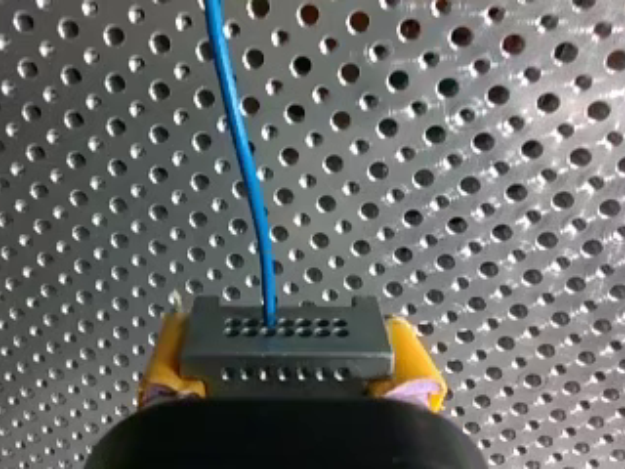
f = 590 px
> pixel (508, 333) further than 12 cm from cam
yes
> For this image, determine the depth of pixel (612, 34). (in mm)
approximately 232 mm
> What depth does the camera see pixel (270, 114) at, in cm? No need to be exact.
approximately 26 cm
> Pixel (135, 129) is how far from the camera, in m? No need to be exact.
approximately 0.27 m
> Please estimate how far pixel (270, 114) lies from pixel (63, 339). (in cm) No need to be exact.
approximately 18 cm
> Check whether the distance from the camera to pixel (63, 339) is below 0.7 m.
yes
